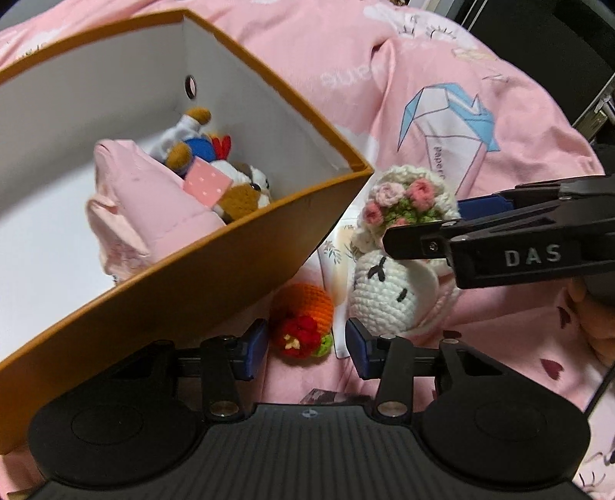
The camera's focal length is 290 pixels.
The orange box at pixel (154, 308) and the pink cloth at pixel (154, 200): which one is nearer to the camera? -> orange box
Is it the spot at pixel (169, 157) or the spot at pixel (280, 397) that's farther from the camera? -> spot at pixel (280, 397)
Distance between the pink cloth at pixel (154, 200) and the orange box at pixel (154, 308) please
In cm, please. No need to be exact. Digits only. -> 5
For the spot at pixel (487, 378) and the spot at pixel (207, 82), whose distance to the camera is larger? -> spot at pixel (207, 82)
Which is the closer of the two, the spot at pixel (312, 335) or the spot at pixel (170, 336)? -> spot at pixel (170, 336)
how far apart the spot at pixel (280, 397) and the spot at pixel (169, 157)
In cm, please. No need to be exact. Digits only. -> 16
How far into the scene is the spot at pixel (483, 99), counting from the camera? In cm, please. No need to be exact. Digits only. -> 19
